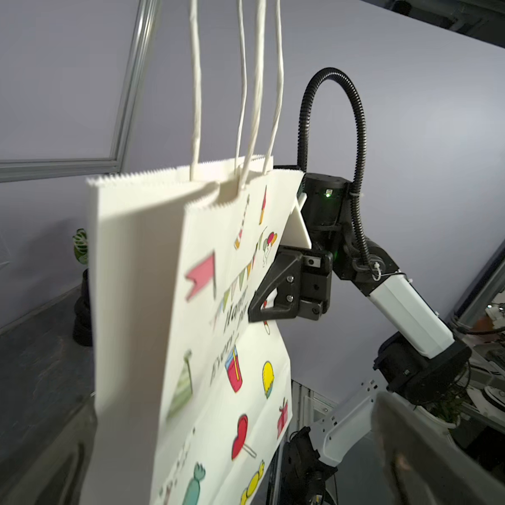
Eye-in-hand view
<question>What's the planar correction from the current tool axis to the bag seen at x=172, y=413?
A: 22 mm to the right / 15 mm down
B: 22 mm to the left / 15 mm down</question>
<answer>B</answer>
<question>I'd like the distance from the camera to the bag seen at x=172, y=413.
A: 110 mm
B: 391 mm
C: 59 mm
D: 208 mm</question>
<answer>A</answer>
